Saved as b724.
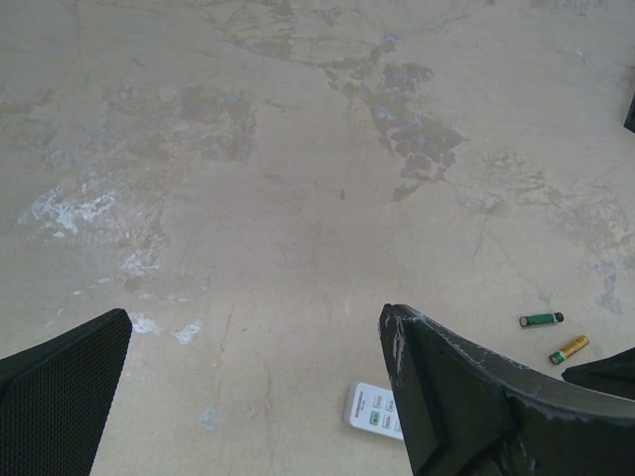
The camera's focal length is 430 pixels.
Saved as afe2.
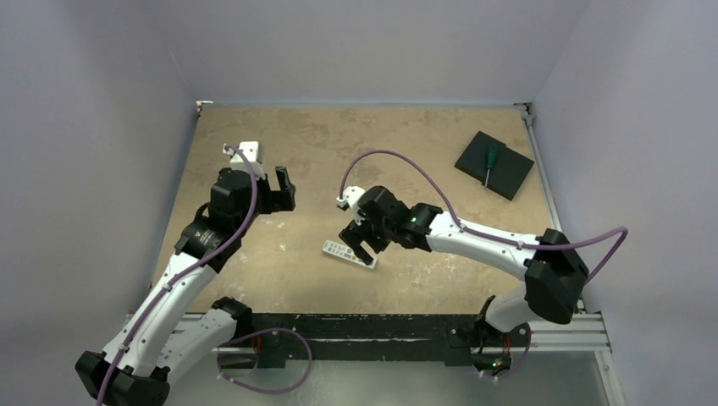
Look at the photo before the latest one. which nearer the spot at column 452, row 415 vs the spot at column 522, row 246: spot at column 452, row 415
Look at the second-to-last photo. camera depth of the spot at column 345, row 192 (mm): 422
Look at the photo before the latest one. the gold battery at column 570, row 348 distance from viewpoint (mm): 426
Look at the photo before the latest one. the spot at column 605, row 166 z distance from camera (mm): 519
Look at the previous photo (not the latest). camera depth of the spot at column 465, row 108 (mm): 492
